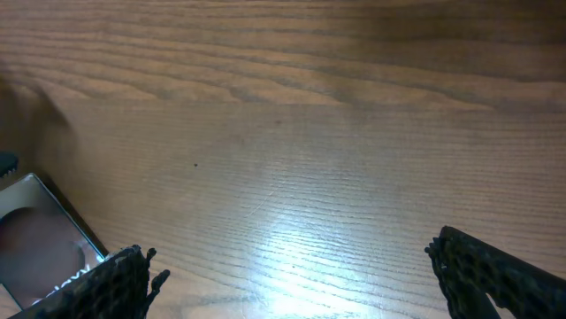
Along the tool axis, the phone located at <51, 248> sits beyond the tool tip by 0.17 m.
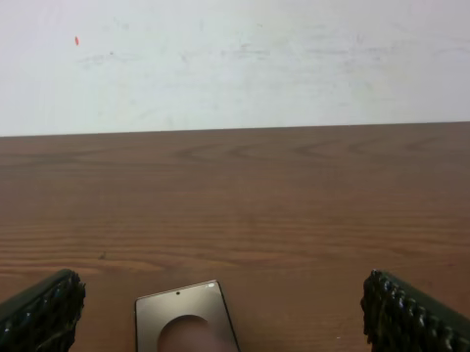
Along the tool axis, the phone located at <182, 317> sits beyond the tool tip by 0.11 m.
